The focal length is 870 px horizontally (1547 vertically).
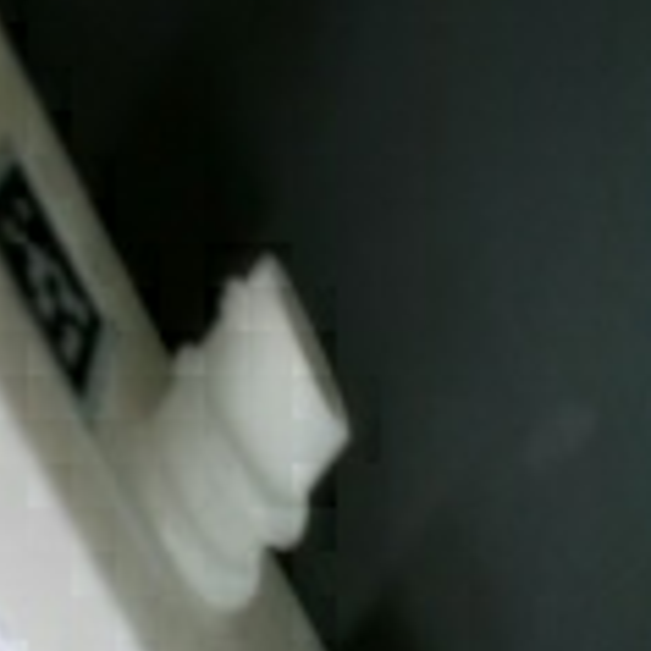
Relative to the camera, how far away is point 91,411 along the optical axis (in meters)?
0.118

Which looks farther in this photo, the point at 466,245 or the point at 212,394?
the point at 466,245

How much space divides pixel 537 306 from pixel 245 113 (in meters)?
0.058

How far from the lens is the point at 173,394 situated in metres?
0.128

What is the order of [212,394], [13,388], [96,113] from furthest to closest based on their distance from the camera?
[96,113]
[212,394]
[13,388]

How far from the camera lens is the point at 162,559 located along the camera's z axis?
119mm

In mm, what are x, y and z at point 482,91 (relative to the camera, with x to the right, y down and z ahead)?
(27, -23, 158)

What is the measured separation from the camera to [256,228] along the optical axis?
6.19 inches

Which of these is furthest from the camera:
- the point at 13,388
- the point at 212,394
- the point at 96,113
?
the point at 96,113

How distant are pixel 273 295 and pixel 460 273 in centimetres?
5.0

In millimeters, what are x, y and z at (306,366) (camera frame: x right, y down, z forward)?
(-3, 3, 123)

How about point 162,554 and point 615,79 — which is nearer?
point 162,554

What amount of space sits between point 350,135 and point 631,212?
0.052 metres

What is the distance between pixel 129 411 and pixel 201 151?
35 millimetres

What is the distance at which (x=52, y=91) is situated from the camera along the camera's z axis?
14.9 centimetres

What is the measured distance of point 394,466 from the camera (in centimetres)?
16.8

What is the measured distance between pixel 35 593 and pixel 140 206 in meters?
0.059

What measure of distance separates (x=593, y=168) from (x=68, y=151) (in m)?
0.093

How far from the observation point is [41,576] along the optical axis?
0.104m

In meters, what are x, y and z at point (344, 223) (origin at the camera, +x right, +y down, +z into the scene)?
(0.003, -0.010, 0.159)

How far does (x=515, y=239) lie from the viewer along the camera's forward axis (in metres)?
0.163

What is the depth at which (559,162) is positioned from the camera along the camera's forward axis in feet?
0.530
